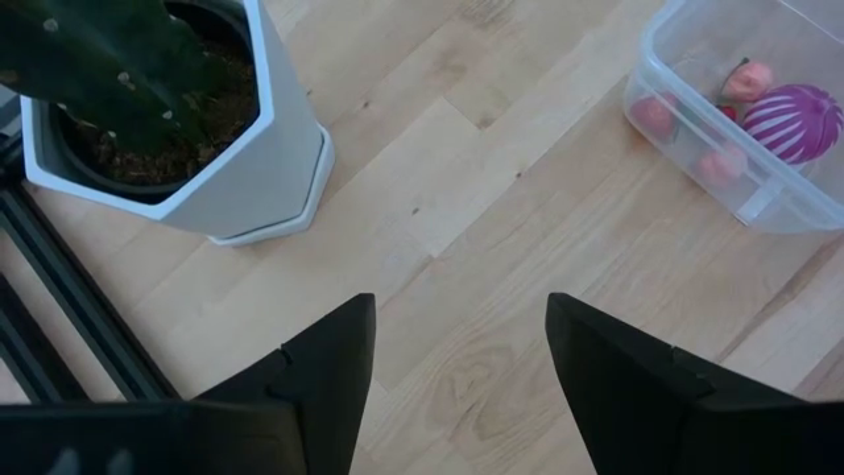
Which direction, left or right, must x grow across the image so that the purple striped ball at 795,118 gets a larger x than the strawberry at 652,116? right
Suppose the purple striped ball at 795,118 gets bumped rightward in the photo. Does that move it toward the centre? no
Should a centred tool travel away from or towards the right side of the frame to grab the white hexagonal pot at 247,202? away from
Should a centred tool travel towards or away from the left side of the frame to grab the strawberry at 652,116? away from
